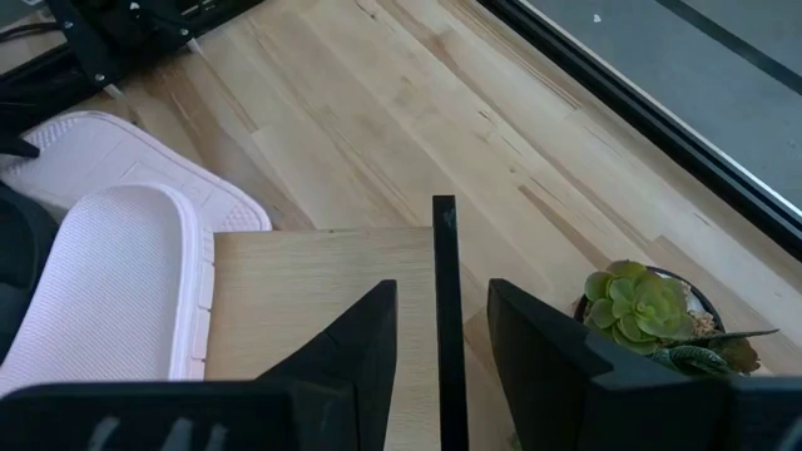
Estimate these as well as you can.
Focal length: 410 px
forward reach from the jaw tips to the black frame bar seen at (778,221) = 246 mm
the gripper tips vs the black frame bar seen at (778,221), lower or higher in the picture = lower
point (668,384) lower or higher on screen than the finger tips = lower
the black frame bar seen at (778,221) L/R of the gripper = right
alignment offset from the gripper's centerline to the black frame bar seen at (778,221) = right: 324 mm; down: 67 mm
